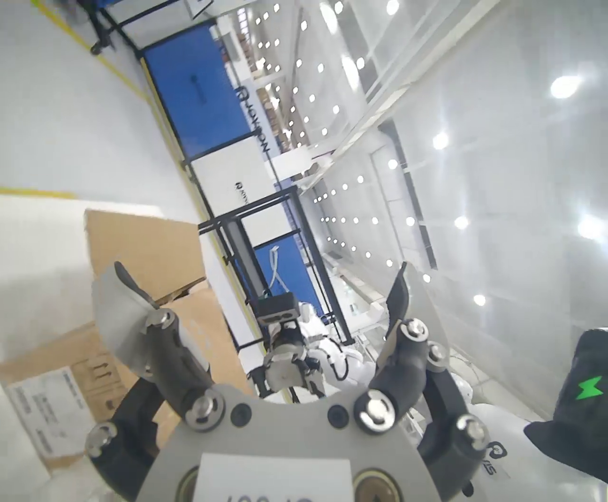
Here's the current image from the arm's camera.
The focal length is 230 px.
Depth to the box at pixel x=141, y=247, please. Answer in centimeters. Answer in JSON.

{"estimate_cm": 28.8}

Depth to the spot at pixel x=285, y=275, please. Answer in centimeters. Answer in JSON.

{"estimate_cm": 329.8}

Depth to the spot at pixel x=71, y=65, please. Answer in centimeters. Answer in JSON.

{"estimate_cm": 142.5}

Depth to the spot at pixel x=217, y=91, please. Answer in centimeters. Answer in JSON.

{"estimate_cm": 279.8}

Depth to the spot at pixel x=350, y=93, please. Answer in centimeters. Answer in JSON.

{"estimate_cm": 482.6}

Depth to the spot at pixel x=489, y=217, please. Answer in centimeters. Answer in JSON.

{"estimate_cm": 387.5}

